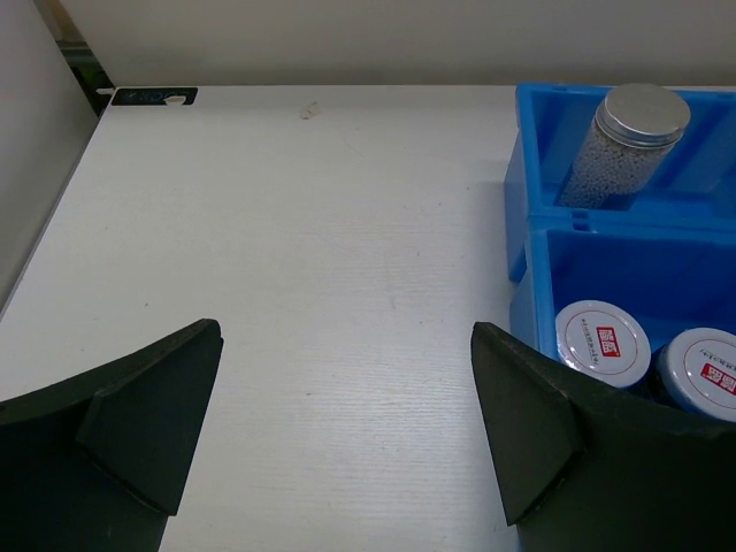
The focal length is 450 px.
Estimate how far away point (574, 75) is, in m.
0.573
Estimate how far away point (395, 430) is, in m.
0.361
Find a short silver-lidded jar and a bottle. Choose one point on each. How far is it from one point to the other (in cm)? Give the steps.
Short silver-lidded jar: pixel (639, 121), depth ≈ 31.2 cm
Bottle: pixel (602, 342), depth ≈ 28.7 cm
Offset across the image ≈ 15.6 cm
Depth offset = 31.2 - 28.7 = 2.5 cm
Distance = √(offset across the image² + depth offset²) = √(15.6² + 2.5²) = 15.8 cm
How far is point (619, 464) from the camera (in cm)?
6.4
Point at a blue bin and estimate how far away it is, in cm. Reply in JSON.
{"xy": [691, 190], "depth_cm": 46.3}
